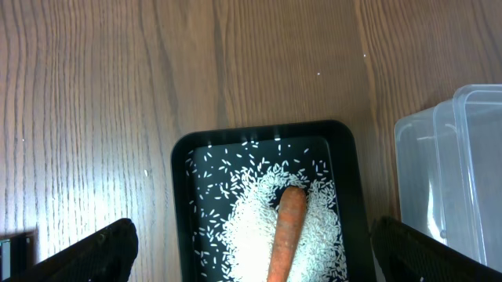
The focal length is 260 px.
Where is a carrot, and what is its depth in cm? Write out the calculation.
Location: (293, 199)
Edge pixels: (275, 233), (299, 237)
Apparent size = sqrt((299 - 275)**2 + (237 - 233)**2) = 24 px
Physical size ~ 2.6 cm
Depth = focal length * physical size / apparent size = 260 * 2.6 / 24 = 28.2 cm
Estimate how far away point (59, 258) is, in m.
0.066
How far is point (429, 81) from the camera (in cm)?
34.7
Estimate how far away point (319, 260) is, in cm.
28.5
